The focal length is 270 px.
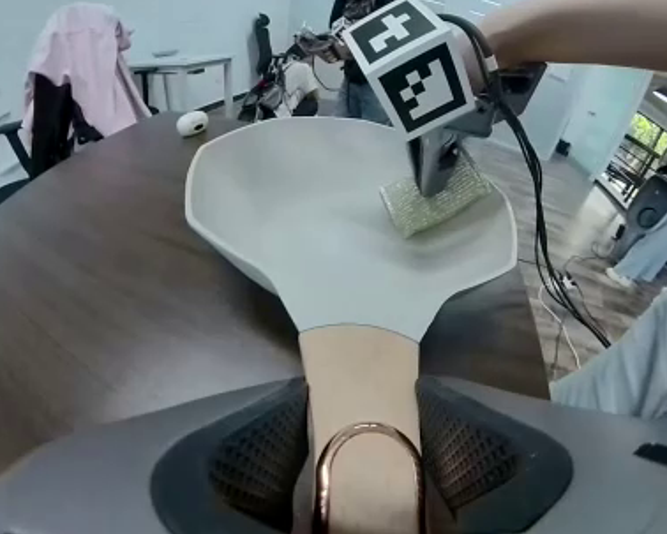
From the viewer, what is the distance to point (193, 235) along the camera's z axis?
28.4 centimetres

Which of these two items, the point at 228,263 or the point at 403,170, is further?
the point at 403,170

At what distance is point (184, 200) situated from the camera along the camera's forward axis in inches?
12.84

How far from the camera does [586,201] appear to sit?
2314 mm

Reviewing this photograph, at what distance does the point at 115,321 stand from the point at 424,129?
30.1 centimetres

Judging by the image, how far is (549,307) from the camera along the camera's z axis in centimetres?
117.9

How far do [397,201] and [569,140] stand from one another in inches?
211.66

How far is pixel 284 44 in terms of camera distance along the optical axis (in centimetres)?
364.8

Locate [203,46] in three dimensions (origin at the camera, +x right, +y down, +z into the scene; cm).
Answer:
(-160.1, -258.4, 246.1)

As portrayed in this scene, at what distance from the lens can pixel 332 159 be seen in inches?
13.31

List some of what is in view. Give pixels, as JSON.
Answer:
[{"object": "handle", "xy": [360, 363]}]

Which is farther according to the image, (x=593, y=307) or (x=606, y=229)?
(x=606, y=229)

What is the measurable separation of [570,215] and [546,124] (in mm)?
2437

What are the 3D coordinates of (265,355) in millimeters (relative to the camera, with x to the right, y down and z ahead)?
(-53, 69, 202)

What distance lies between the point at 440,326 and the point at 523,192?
273.6 centimetres

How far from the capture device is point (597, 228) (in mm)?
1905

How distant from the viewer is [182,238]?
0.912 feet

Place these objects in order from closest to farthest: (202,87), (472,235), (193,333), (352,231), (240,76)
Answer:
(193,333) → (472,235) → (352,231) → (202,87) → (240,76)
